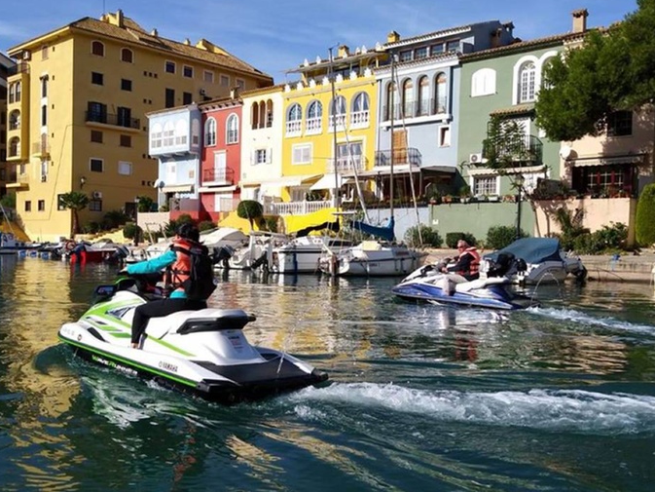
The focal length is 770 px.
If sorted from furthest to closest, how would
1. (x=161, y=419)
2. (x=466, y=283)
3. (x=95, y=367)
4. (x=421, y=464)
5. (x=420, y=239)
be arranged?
(x=420, y=239) → (x=466, y=283) → (x=95, y=367) → (x=161, y=419) → (x=421, y=464)

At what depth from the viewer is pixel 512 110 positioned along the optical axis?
43874 millimetres

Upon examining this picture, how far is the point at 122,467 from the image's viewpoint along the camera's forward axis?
23.2 feet

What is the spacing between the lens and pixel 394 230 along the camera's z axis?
45085mm

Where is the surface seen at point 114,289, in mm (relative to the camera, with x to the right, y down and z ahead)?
(-3194, 656, 11437)

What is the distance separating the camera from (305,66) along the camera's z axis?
189 ft

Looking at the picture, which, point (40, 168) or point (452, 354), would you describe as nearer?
point (452, 354)

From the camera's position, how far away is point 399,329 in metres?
16.2

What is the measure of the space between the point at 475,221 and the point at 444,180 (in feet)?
21.5

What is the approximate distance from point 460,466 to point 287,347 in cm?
708

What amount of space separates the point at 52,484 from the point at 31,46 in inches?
3007

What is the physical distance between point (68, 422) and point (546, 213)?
34845mm

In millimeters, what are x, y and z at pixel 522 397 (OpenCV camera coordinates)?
(2305, 1798, 9093)

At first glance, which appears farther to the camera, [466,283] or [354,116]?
[354,116]

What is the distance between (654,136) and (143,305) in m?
35.6

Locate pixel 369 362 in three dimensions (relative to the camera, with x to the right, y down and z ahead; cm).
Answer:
(65, 181, 1189)

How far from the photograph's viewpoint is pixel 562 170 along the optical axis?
42.5 metres

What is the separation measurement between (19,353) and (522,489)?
9198mm

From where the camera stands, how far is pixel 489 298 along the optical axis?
19171mm

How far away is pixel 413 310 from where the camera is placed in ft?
65.8

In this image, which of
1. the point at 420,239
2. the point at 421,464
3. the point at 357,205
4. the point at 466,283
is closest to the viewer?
the point at 421,464

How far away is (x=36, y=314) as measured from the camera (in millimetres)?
18582
